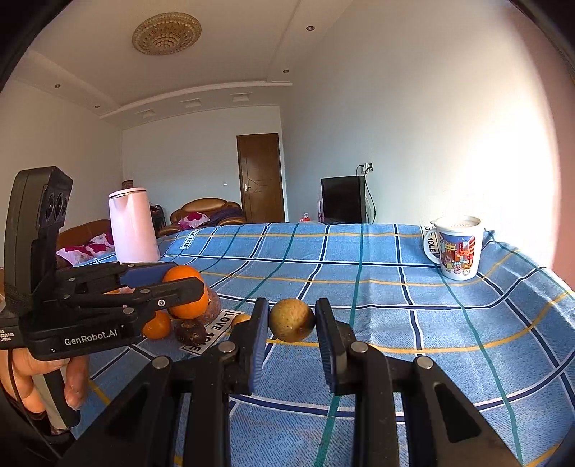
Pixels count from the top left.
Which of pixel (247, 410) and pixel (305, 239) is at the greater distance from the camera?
Pixel (305, 239)
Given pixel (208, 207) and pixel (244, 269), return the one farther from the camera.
Pixel (208, 207)
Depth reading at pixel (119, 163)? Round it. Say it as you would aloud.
Three hundred twenty-nine centimetres
